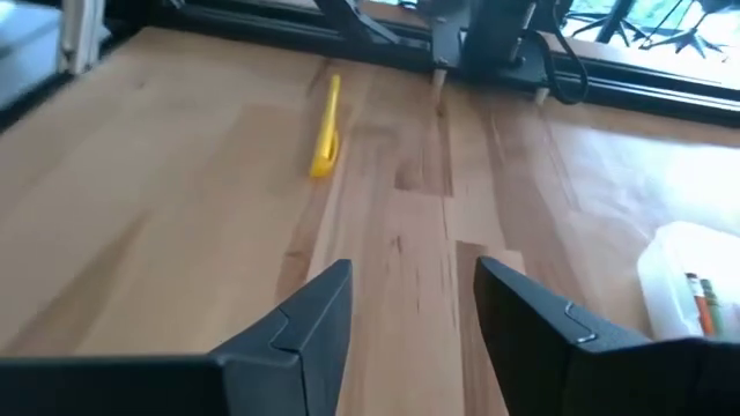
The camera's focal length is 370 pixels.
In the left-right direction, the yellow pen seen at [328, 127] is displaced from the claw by 4.8 cm to the left.
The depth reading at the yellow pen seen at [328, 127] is 29.1 cm.
